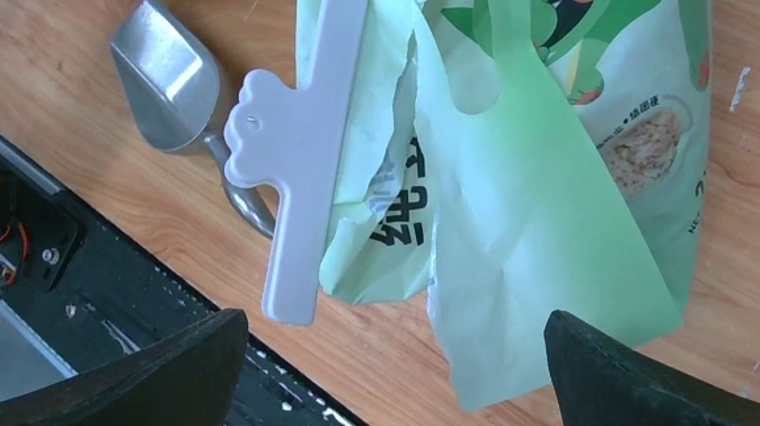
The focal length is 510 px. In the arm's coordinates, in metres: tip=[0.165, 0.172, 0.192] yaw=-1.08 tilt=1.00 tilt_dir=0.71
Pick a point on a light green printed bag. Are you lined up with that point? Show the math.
Light green printed bag: pixel (565, 55)
Going straight down, the gripper lands at: (441, 321)
Error right in the image: about 0.048 m
Error up in the image: about 0.109 m
Image right, in the arm's axes = (cos(yaw), sin(yaw)) = (cos(-1.08), sin(-1.08)) = (0.471, -0.882)
Image up, in the arm's axes = (-sin(yaw), cos(yaw)) = (0.882, 0.471)
Move = error right * image right + error up * image up = 0.048 * (0.471, -0.882) + 0.109 * (0.882, 0.471) = (0.119, 0.009) m
Goal = tip + move = (0.165, 0.172) + (0.119, 0.009) = (0.284, 0.181) m
Length of the move = sqrt(0.119^2 + 0.009^2) = 0.119 m
Lined up (within 0.02 m)? 0.119 >= 0.02, so no
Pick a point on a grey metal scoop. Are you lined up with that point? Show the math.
Grey metal scoop: pixel (179, 95)
Going straight down, the gripper lands at: (441, 321)
Error right in the image: about -0.233 m
Error up in the image: about 0.164 m
Image right, in the arm's axes = (cos(yaw), sin(yaw)) = (cos(-1.08), sin(-1.08)) = (0.471, -0.882)
Image up, in the arm's axes = (-sin(yaw), cos(yaw)) = (0.882, 0.471)
Move = error right * image right + error up * image up = -0.233 * (0.471, -0.882) + 0.164 * (0.882, 0.471) = (0.035, 0.283) m
Goal = tip + move = (0.165, 0.172) + (0.035, 0.283) = (0.200, 0.455) m
Length of the move = sqrt(0.035^2 + 0.283^2) = 0.285 m
Lined up (within 0.02 m)? 0.285 >= 0.02, so no
